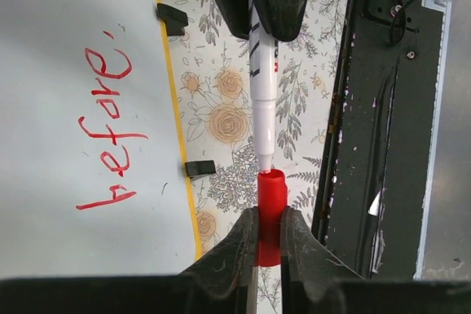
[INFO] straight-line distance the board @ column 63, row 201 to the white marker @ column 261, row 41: 17 centimeters
